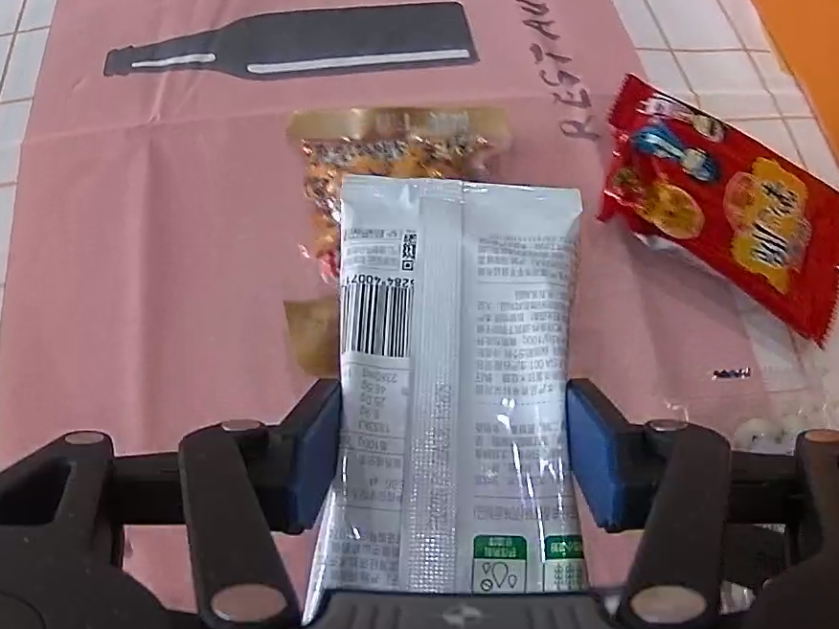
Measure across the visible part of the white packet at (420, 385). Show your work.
True span ≈ 4.8 cm
Edges: (340, 387), (566, 384)
Span in pixels = √((566 − 340)² + (387 − 384)²) = 226 px
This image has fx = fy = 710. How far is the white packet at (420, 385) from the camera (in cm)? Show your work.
Depth = focal length × true span / span in pixels = 710 × 4.8 / 226 = 15.1 cm
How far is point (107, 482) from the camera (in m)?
0.081
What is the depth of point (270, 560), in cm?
6.7
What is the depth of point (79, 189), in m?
0.269
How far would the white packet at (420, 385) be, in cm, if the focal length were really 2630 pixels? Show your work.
Depth = focal length × true span / span in pixels = 2630 × 4.8 / 226 = 55.9 cm
